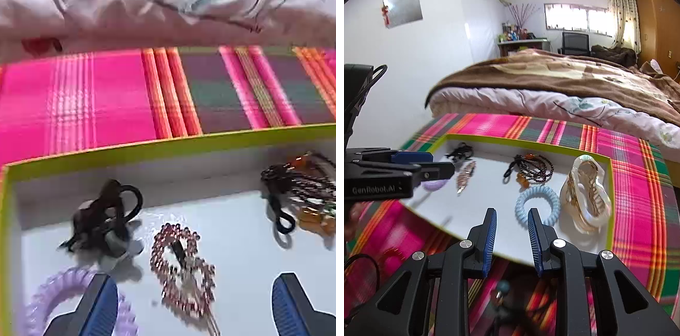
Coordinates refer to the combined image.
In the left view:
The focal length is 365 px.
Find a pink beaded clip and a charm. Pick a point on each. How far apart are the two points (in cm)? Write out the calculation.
Pink beaded clip: at (184, 276), depth ≈ 17.6 cm
Charm: at (107, 217), depth ≈ 17.1 cm
Offset across the image ≈ 4.7 cm
Depth offset = 17.6 - 17.1 = 0.5 cm
Distance = √(offset across the image² + depth offset²) = √(4.7² + 0.5²) = 4.7 cm
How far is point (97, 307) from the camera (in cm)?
10.1
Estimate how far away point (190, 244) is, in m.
0.182
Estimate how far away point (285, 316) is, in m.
0.104
